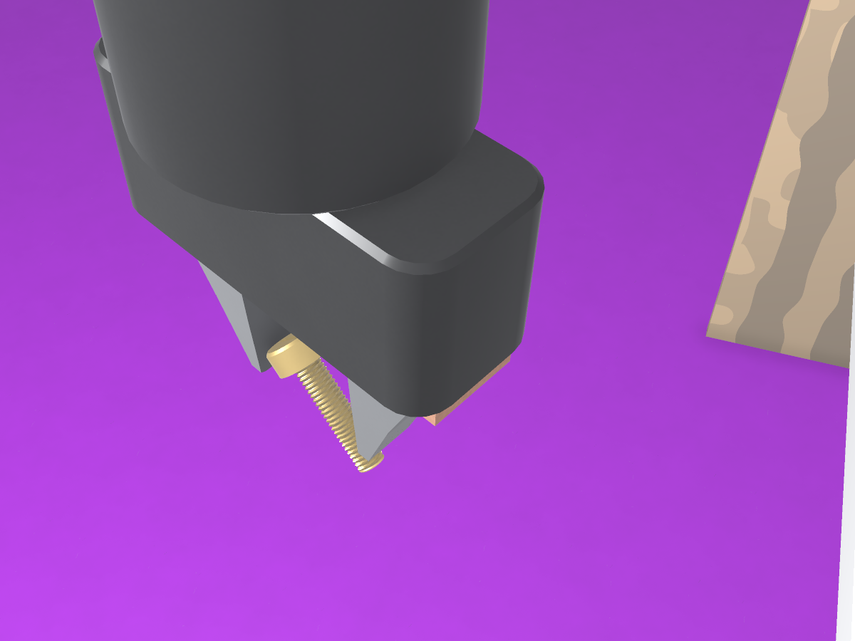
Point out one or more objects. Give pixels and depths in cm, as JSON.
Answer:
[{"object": "bolt", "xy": [322, 391], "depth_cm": 26.4}]

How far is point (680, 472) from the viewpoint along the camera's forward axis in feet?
5.118

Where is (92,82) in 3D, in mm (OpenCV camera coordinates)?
(-711, -505, 2205)

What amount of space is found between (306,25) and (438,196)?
45 millimetres

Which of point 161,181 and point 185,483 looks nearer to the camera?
point 161,181

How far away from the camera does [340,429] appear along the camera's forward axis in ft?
0.875

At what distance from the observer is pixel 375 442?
0.796ft

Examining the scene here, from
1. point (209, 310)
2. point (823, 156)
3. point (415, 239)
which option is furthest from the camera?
point (209, 310)

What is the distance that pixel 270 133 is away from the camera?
0.528ft

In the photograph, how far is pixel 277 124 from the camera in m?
0.160

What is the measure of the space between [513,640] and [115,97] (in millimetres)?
1277

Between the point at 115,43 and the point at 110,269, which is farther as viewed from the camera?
the point at 110,269

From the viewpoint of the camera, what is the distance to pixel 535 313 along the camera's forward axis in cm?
177.3

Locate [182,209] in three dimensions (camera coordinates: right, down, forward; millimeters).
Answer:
(-52, -23, 218)

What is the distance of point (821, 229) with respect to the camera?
1511 millimetres

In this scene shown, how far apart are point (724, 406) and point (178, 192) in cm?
152.9

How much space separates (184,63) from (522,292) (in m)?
0.078

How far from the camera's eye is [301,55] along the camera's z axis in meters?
0.150
